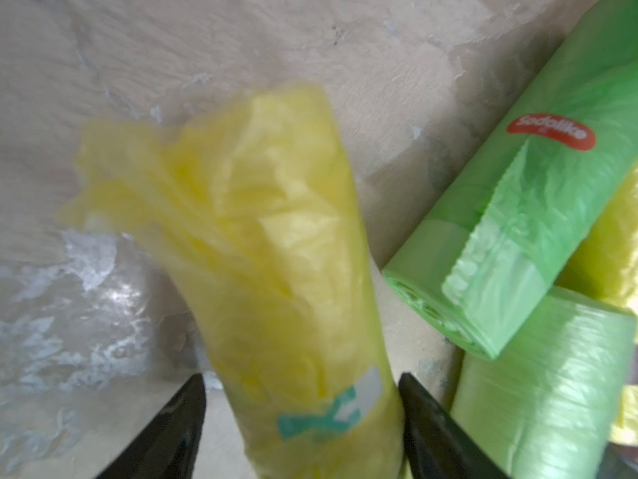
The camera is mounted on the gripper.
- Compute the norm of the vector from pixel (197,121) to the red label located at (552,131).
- Around 119 millimetres.
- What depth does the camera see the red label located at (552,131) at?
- I'd say 95 millimetres.
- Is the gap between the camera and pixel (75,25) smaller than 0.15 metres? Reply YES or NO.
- YES
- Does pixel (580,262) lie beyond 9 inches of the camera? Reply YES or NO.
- NO
